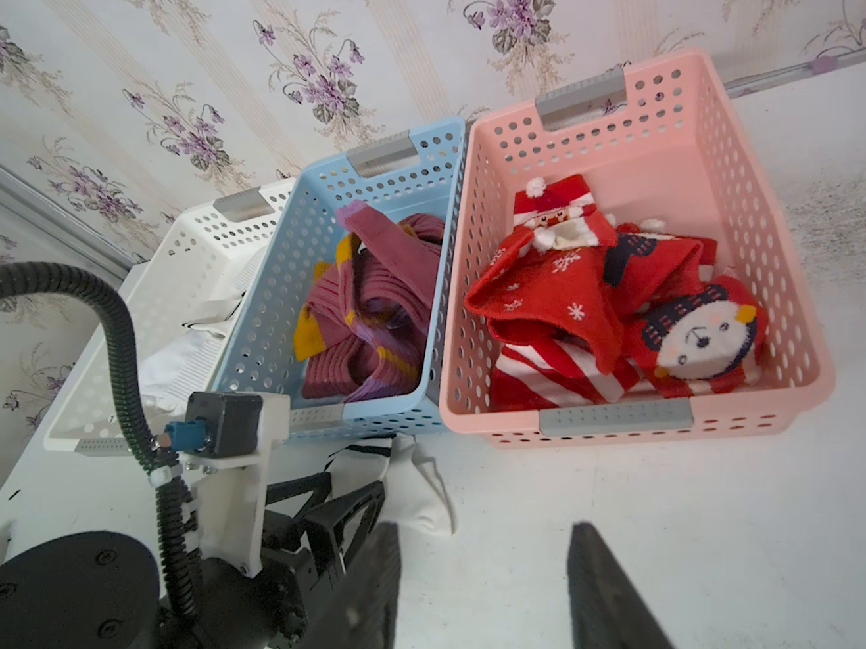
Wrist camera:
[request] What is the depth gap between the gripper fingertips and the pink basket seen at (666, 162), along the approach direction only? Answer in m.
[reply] about 0.37 m
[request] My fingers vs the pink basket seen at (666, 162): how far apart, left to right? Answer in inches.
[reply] right by 7 in
